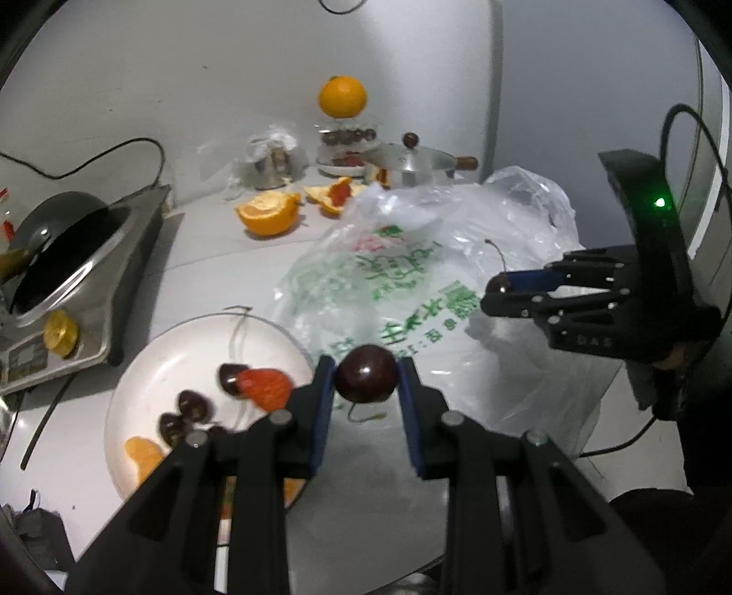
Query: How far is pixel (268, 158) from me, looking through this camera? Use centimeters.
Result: I'd say 46.4 cm.
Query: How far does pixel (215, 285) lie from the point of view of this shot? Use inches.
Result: Its depth is about 11.8 in.
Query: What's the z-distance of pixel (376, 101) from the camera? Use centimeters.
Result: About 58.4 cm.
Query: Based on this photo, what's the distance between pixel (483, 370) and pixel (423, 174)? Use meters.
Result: About 0.313 m.
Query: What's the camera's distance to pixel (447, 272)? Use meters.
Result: 0.305 m.
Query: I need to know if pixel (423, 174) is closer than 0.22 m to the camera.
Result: No
